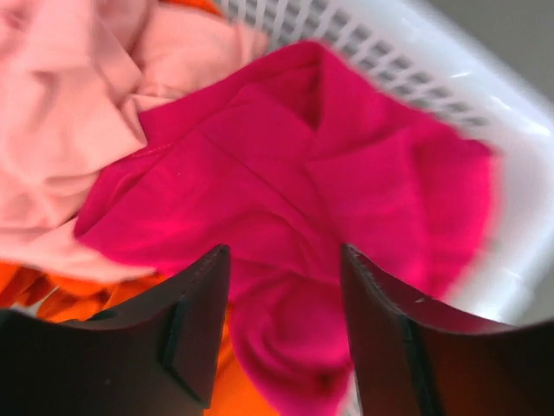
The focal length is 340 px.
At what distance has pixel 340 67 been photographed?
16.1 cm

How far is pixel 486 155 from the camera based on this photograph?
14.1cm

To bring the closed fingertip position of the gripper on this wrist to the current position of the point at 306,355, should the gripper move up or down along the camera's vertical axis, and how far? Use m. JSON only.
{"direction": "down", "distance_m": 0.048}

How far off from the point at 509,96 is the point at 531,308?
7.86 inches

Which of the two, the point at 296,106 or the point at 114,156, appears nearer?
the point at 114,156

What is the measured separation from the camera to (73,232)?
0.505 ft

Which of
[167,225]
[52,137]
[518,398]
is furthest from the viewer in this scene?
[167,225]

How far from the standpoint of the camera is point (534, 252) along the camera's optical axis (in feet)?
0.446

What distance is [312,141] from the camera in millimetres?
157

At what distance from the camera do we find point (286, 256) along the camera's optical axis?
0.161 metres

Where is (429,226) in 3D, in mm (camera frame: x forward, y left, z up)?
(146, -64, -8)

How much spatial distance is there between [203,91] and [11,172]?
0.086 metres

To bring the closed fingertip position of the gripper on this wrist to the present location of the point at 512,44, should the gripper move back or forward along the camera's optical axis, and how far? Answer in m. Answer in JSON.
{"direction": "forward", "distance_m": 0.065}

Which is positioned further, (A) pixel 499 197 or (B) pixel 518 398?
(A) pixel 499 197

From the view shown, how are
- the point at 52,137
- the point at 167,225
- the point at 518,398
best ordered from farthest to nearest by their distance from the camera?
the point at 167,225
the point at 52,137
the point at 518,398

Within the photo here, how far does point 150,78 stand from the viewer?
149 mm

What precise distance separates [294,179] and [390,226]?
4.8 centimetres

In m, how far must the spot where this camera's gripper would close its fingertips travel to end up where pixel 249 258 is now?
0.020

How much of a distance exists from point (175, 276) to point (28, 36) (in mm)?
105

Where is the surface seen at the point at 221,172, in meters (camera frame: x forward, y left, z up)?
(0.158, 0.028, 0.017)

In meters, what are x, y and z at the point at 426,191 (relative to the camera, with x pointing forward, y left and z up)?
(0.147, -0.063, 0.007)

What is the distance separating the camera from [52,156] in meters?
0.135

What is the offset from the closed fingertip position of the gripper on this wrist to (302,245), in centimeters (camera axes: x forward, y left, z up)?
(1.0, -0.9, 0.2)

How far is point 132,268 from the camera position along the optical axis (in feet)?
0.533

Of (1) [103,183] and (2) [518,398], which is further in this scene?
(1) [103,183]

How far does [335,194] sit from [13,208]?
141 millimetres
